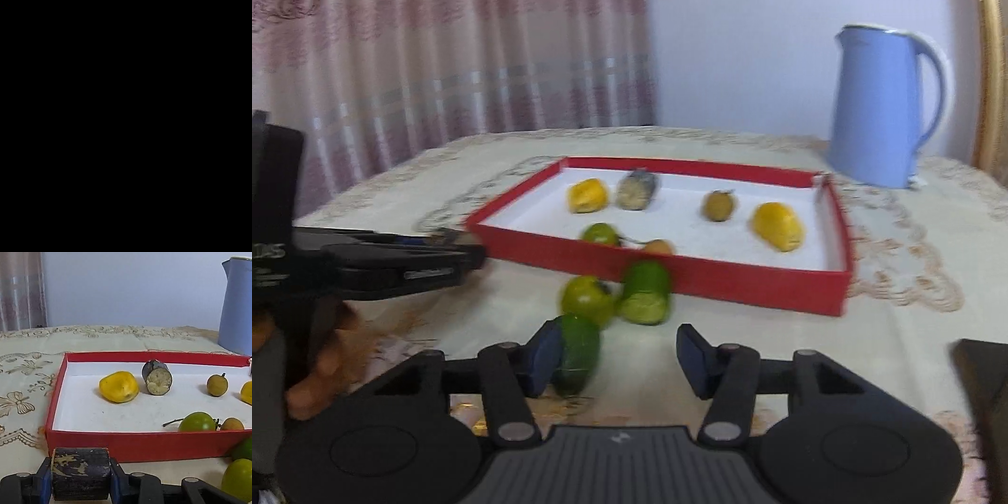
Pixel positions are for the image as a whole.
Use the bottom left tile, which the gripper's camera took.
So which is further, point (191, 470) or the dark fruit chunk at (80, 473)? point (191, 470)
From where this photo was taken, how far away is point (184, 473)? 19.0 cm
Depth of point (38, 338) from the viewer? 54.1 cm
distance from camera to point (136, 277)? 118.3 cm
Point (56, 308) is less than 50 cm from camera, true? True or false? false
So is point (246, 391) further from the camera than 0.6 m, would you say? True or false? false
